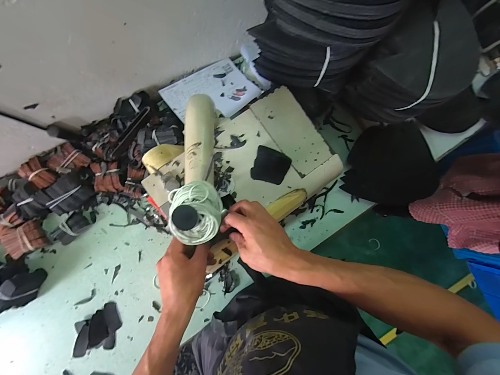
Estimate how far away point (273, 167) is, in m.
0.413
